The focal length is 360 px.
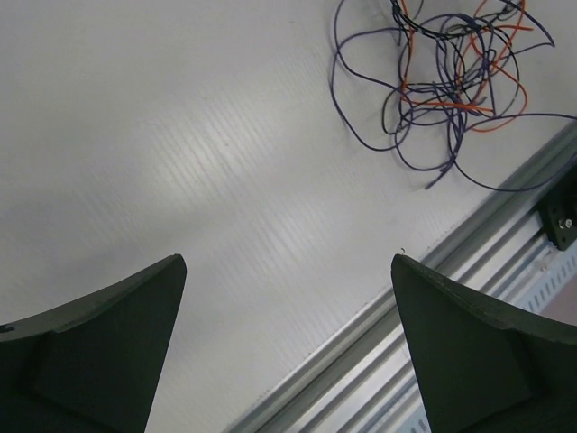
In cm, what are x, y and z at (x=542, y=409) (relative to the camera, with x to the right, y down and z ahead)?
(4.5, 3.4, 6.3)

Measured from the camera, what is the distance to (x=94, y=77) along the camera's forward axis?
0.21 meters

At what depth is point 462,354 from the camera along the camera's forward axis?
0.09m

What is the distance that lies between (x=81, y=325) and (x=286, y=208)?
0.20m

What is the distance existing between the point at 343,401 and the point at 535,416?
26.9cm

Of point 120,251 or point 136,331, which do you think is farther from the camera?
point 120,251

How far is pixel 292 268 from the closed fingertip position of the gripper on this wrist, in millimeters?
125

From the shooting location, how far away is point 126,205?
222 millimetres

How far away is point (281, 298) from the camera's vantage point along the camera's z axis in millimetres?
272

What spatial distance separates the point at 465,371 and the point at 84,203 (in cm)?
21.5

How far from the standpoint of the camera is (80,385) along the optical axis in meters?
0.08

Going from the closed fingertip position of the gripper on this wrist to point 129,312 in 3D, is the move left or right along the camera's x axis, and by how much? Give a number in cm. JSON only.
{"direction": "left", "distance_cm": 4.4}

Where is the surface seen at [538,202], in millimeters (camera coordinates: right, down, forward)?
(272, -21, 383)

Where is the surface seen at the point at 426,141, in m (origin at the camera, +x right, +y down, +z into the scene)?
(0.121, -0.072, 0.313)

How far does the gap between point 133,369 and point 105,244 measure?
0.14 m

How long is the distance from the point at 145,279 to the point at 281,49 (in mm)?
202

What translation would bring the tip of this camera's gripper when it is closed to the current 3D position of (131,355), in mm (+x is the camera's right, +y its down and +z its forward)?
(-44, 21, -49)

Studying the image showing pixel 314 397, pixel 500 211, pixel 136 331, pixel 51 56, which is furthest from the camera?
pixel 500 211

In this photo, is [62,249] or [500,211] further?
[500,211]

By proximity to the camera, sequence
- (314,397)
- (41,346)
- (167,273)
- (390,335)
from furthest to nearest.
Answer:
1. (390,335)
2. (314,397)
3. (167,273)
4. (41,346)

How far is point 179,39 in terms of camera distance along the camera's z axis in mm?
224

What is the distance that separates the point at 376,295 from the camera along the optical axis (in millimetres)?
309

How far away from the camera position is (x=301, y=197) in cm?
27.0

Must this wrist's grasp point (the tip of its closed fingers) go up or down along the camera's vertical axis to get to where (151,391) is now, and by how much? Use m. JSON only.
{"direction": "down", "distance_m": 0.038}

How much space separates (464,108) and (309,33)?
163 mm

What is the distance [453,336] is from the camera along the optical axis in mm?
94

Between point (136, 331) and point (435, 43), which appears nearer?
point (136, 331)
